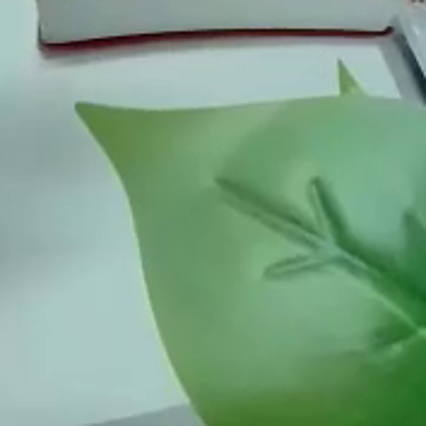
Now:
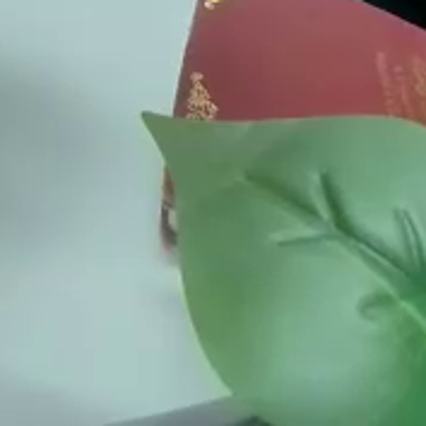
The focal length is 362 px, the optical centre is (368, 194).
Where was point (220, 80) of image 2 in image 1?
out of view
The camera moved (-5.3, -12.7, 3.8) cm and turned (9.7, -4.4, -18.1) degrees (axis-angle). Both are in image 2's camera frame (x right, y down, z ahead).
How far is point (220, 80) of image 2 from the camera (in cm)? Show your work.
In image 1: out of view, so can't triangulate
Depth ≈ 14.7 cm
